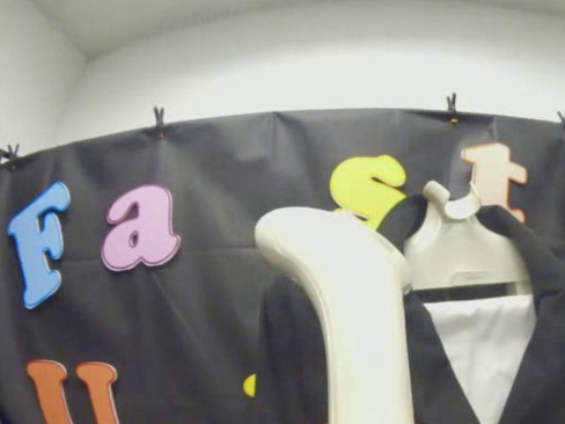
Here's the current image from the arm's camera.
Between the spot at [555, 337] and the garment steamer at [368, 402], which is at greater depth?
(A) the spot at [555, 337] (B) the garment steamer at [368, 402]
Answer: A
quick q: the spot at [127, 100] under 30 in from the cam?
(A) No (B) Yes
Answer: A
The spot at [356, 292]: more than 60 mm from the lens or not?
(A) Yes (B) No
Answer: A
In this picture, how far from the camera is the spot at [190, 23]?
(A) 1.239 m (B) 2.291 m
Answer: A
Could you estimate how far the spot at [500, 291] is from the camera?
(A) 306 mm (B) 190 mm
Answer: A
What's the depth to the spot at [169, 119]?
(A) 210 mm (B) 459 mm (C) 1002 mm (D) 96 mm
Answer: C
